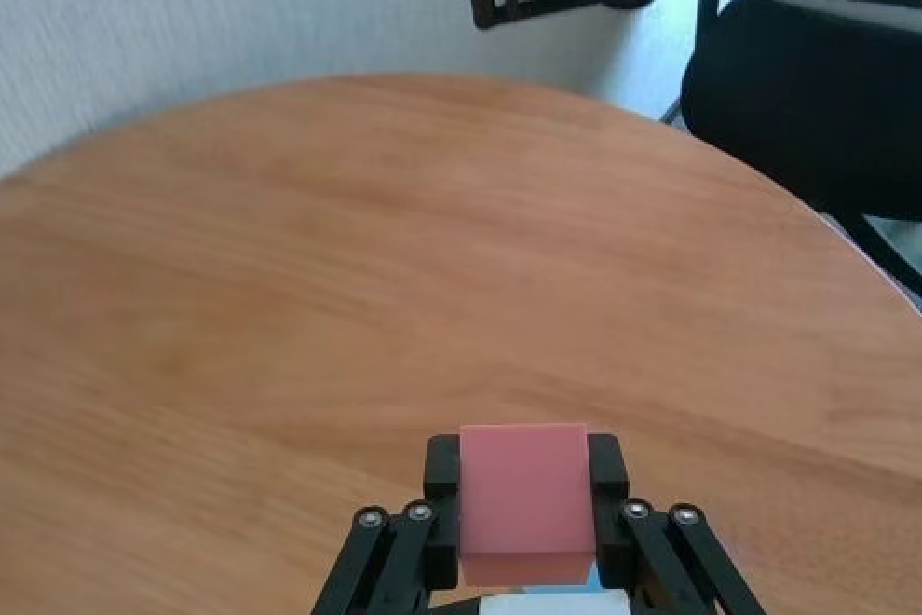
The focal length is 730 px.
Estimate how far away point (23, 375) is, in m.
0.354
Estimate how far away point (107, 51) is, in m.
0.484
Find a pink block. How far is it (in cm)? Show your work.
Location: (526, 472)
Endpoints: (461, 505), (591, 505)
Apparent size = 591 - 461 = 130 px
Physical size: about 2.8 cm
Distance from the camera = focal length * physical size / apparent size = 730 * 2.8 / 130 = 15.7 cm
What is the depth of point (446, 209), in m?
0.433
